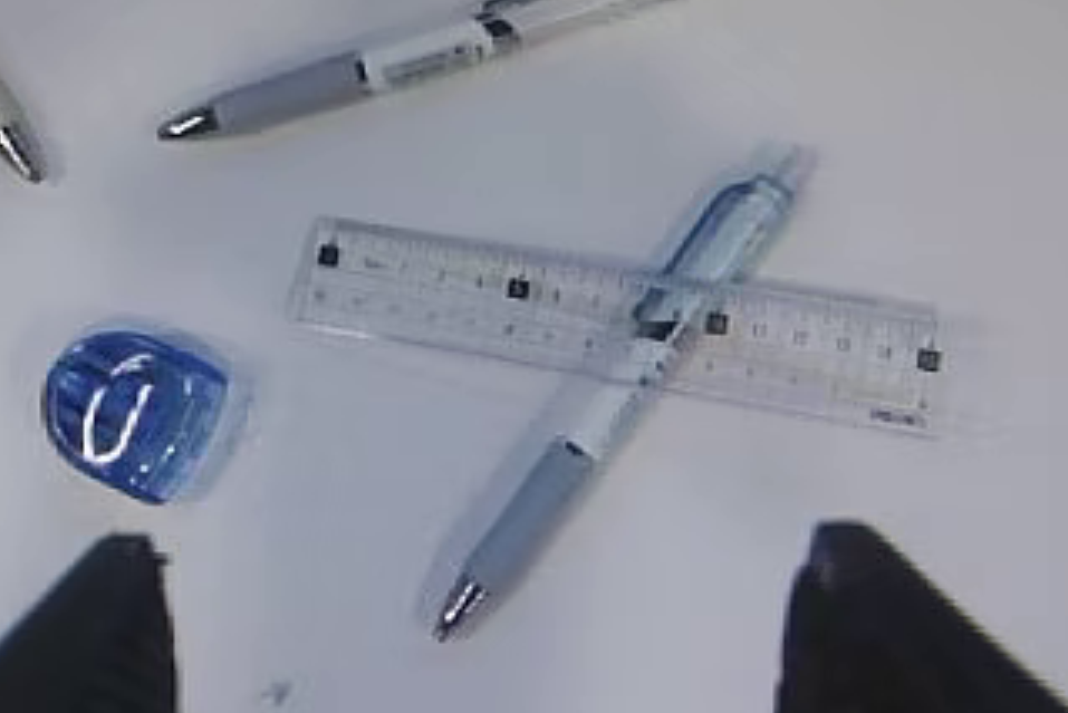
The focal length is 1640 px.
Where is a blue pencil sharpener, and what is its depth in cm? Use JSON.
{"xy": [145, 413], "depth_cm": 39.2}
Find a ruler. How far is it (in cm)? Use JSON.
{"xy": [852, 359], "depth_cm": 39.6}
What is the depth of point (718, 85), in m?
0.42
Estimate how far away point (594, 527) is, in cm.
39.7
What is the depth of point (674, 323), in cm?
39.9
